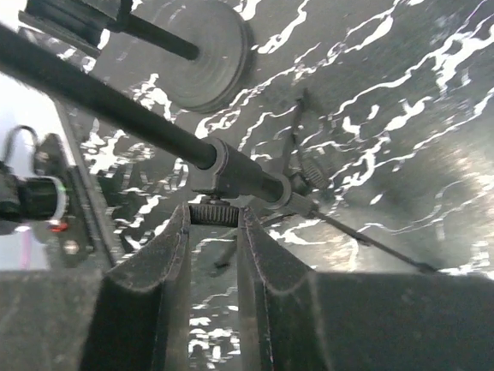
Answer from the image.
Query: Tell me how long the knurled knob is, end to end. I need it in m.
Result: 0.019 m
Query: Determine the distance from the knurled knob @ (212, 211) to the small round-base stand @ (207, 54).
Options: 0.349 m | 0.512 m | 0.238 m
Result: 0.238 m
